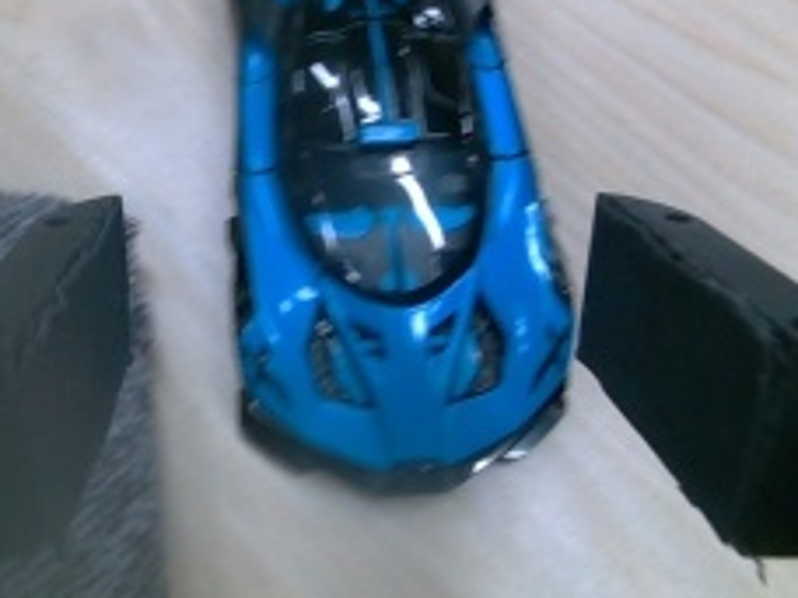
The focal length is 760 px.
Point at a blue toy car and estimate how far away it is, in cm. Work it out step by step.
Location: (400, 292)
Opposite edges: (238, 178), (525, 160)
Span in the image = √((525 - 238)² + (178 - 160)²) = 288 px
Real span ≈ 6.1 cm
Depth = focal length · real span / span in the image = 760 · 6.1 / 288 = 16.1 cm
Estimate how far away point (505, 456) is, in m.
0.146
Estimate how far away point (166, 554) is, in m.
0.150
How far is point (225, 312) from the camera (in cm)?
17.4
